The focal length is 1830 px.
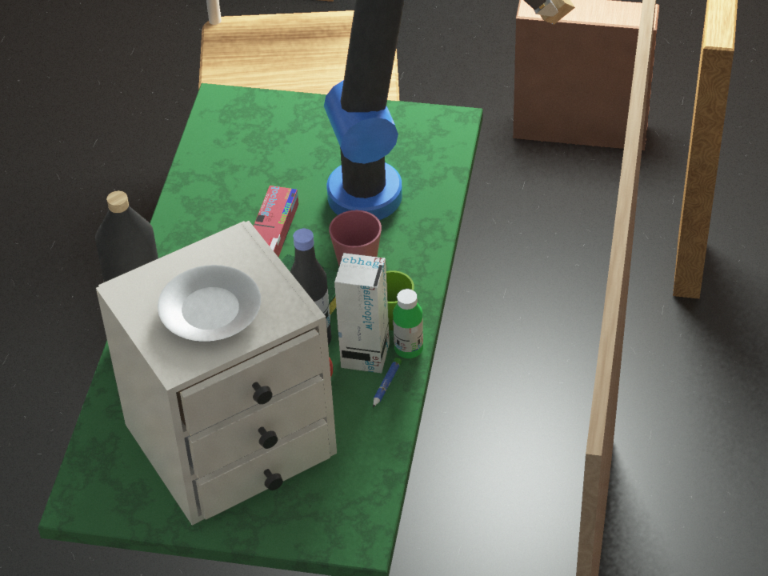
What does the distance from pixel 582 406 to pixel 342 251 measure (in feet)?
3.909

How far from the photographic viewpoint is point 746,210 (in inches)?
171.42

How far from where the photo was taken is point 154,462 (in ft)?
8.901

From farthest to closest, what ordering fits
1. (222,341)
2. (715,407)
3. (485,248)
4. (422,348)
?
(485,248) → (715,407) → (422,348) → (222,341)

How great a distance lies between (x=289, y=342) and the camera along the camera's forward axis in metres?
2.503

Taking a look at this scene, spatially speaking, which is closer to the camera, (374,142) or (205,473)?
(205,473)

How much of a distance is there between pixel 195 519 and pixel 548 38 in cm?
199.7

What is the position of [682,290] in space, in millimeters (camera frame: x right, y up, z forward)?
(677, -5, 4149)

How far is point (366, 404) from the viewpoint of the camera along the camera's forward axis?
9.190ft

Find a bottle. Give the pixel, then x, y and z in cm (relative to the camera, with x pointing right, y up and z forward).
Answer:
(408, 325), at (3.7, -5.7, 280.4)

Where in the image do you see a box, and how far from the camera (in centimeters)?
(362,312), 274.5 centimeters

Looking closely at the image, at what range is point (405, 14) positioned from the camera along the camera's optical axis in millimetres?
4900

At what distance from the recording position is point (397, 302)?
111.82 inches

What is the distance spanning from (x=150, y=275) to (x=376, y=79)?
537mm

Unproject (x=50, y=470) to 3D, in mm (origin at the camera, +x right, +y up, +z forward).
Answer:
(-711, -388, 3890)

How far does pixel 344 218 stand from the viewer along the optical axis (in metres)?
2.965

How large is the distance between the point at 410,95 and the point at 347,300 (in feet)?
6.598

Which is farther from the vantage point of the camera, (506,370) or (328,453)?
(506,370)

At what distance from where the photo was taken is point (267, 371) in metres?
2.504
